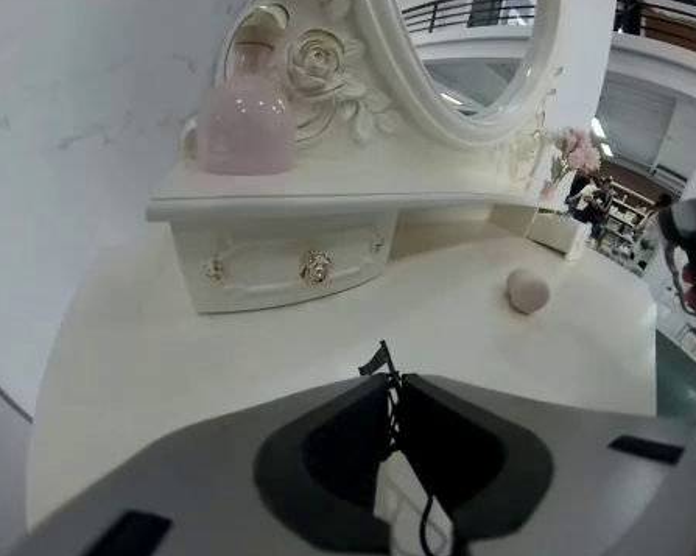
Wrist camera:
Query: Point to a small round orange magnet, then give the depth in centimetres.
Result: Not in frame
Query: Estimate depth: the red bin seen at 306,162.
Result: Not in this picture
